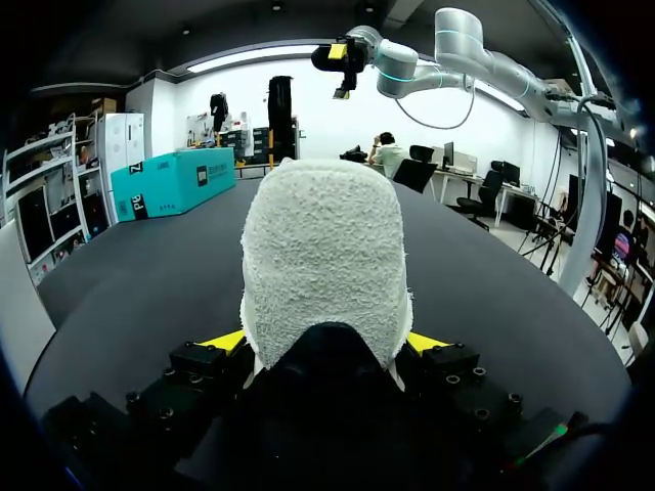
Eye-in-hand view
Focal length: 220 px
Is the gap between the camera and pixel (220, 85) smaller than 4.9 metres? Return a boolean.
true

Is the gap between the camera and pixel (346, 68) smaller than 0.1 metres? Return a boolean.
false

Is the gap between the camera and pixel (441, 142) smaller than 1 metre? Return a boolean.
false

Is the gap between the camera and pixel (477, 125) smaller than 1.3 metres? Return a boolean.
false

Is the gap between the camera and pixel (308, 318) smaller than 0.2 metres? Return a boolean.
true

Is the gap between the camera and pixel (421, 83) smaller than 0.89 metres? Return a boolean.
true

